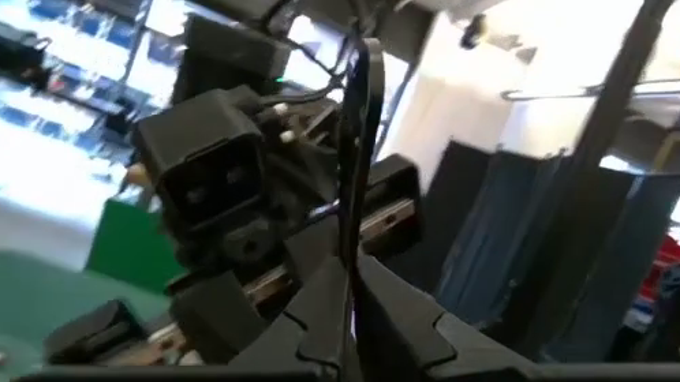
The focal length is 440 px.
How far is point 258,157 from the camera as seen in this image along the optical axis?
0.189 meters

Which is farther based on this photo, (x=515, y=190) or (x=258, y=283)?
(x=515, y=190)

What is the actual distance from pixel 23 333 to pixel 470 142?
4.381 meters

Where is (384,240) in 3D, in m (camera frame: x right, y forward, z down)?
(0.023, 0.235, 0.026)

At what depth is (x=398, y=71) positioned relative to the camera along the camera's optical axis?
461.8 centimetres

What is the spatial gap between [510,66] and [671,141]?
1.558 metres

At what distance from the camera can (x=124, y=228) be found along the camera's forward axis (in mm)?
1741

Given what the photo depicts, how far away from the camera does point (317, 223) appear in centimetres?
19.4

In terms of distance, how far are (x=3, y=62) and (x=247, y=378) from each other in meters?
4.582

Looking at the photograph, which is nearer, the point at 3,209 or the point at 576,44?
the point at 3,209

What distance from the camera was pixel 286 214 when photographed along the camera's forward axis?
21.0 cm

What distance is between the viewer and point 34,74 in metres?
3.554

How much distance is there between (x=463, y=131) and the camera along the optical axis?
178.84 inches

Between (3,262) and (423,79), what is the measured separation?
4413 millimetres

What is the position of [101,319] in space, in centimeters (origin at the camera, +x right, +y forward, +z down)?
(-9.7, 17.2, 5.3)

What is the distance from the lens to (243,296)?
0.580 ft

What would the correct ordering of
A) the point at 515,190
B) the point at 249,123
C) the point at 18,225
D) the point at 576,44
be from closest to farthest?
1. the point at 249,123
2. the point at 18,225
3. the point at 515,190
4. the point at 576,44

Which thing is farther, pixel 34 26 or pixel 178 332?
pixel 34 26

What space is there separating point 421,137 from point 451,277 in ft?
4.684

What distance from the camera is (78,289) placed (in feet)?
1.764

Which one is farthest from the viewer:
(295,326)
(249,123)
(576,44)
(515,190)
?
(576,44)

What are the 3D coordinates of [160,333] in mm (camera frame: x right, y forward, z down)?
(-79, 188, 63)

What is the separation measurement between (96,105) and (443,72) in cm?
334.9
